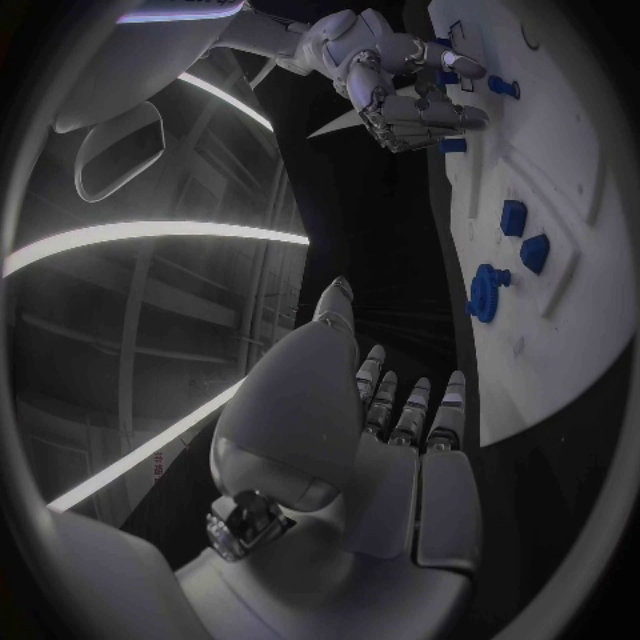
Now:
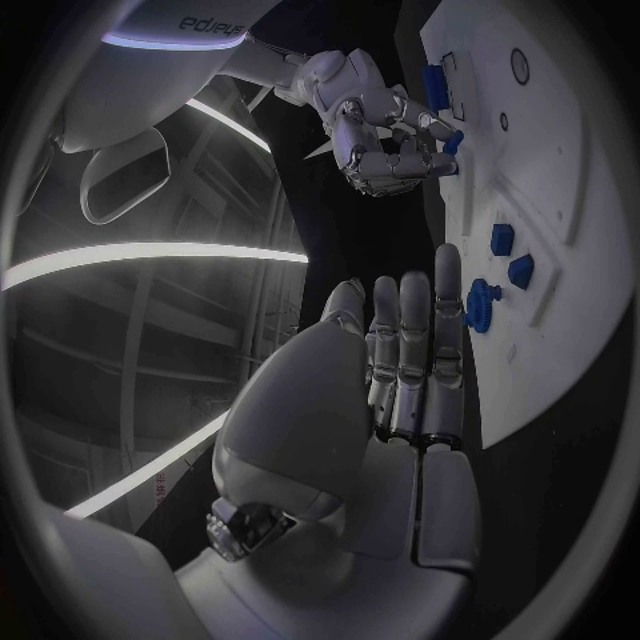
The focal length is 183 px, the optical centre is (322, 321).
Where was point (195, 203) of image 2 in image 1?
[195, 182]
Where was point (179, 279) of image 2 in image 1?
[178, 258]
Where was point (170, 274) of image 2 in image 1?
[169, 253]
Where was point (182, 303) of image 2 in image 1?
[181, 283]
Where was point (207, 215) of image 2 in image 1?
[207, 194]
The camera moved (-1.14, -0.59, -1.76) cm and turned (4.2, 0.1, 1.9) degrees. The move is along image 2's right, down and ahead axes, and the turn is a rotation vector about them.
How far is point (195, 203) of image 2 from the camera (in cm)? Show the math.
In image 1: (195, 182)
Lens distortion: too large to triangulate
Depth ~ 193.7 cm
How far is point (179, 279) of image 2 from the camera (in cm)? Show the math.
In image 1: (178, 258)
Lens distortion: too large to triangulate
Depth ~ 191.3 cm
